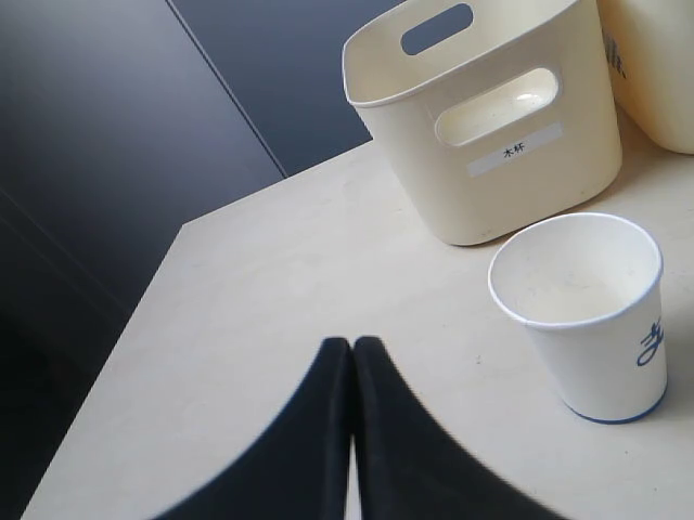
depth of the paper cup @ (586, 309)
(in cm) Round it. -> 30 centimetres.
Can you see whether the point at (461, 190) or the point at (536, 82) is farther from the camera? -> The point at (536, 82).
Which of these is closer to the viewer: the point at (42, 177) or the point at (55, 40)? -> The point at (55, 40).
